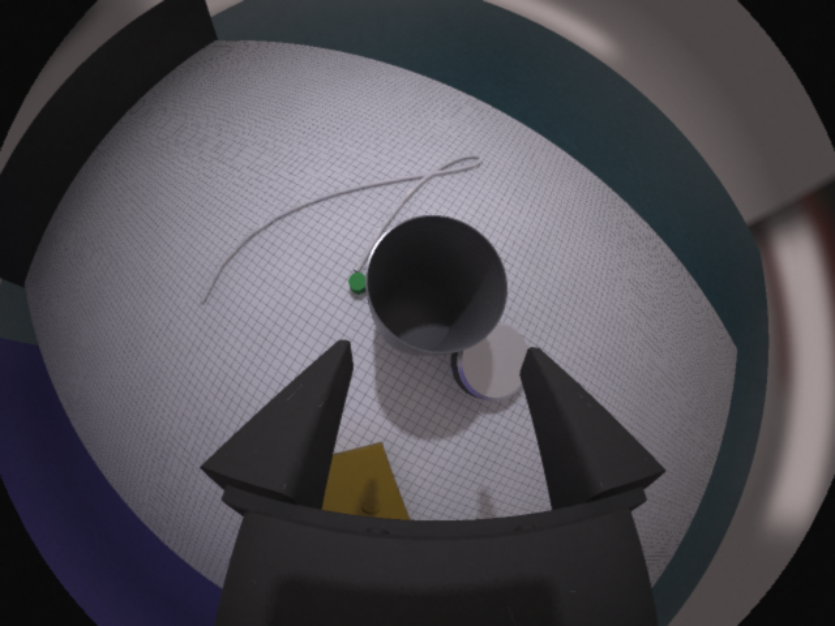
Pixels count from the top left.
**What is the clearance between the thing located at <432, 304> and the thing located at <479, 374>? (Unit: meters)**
0.01

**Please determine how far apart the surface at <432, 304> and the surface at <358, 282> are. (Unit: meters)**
0.09

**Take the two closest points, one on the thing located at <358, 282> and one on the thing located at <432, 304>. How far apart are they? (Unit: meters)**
0.02

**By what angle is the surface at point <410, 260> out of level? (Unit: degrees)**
87

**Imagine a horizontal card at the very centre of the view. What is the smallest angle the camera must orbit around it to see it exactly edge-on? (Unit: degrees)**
76

